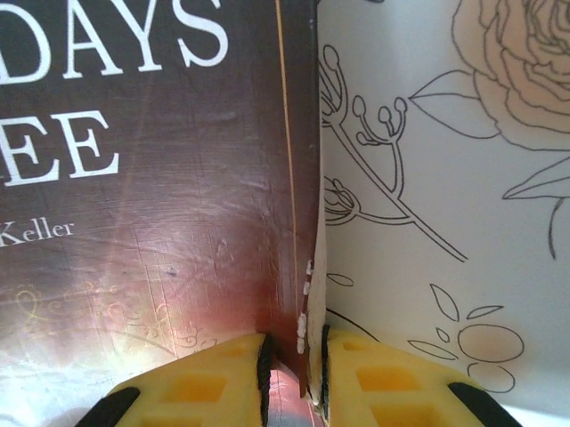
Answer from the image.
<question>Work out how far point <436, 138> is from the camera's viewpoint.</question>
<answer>Around 6.4 cm</answer>
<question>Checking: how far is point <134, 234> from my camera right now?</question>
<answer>Around 7.6 cm</answer>
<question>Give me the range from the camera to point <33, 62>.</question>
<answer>Around 6.2 cm</answer>
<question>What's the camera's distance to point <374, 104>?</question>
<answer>Around 6.6 cm</answer>
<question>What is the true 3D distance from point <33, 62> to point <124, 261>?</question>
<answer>Around 4.3 cm</answer>
